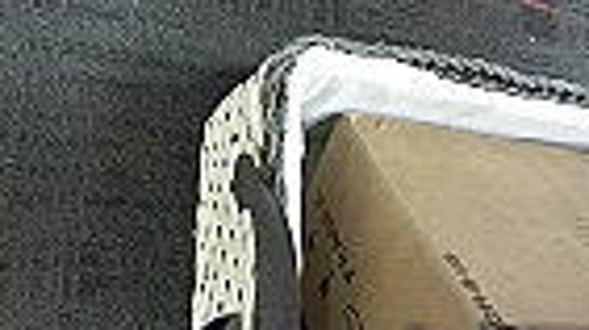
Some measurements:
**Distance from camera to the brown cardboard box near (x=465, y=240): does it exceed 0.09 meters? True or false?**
true

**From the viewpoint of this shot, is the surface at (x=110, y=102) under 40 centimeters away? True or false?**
true

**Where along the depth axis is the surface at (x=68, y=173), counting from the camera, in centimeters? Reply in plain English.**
The distance from the camera to the surface at (x=68, y=173) is 29.3 centimeters.

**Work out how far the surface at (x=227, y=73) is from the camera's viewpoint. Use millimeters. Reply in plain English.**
The depth of the surface at (x=227, y=73) is 356 millimeters.

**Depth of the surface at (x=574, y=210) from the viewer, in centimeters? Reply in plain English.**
The surface at (x=574, y=210) lies at roughly 25.4 centimeters from the camera.

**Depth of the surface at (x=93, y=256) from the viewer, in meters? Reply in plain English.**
From the viewpoint of this photo, the surface at (x=93, y=256) is 0.292 meters away.

